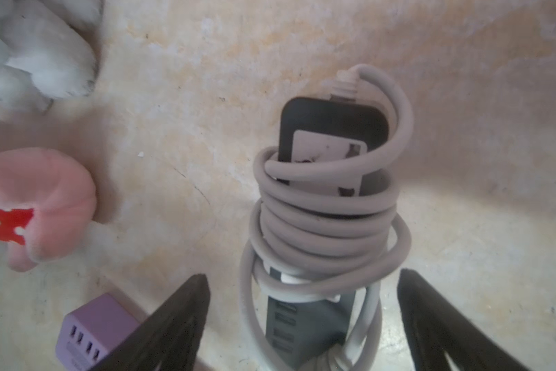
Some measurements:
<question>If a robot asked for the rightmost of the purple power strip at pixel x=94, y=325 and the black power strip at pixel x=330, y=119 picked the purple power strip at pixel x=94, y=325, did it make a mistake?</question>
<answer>yes</answer>
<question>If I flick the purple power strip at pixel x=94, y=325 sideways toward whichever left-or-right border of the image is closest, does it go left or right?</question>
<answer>left</answer>
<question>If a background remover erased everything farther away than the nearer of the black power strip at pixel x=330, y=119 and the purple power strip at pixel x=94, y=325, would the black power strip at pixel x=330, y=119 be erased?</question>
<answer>no</answer>
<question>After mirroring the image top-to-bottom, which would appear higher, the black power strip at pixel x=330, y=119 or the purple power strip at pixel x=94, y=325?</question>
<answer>the purple power strip</answer>
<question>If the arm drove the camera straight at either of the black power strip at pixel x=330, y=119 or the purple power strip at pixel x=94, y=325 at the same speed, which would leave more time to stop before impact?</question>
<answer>the purple power strip</answer>
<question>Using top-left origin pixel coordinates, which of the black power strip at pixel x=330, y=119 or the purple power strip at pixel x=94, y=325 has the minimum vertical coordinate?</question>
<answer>the black power strip</answer>
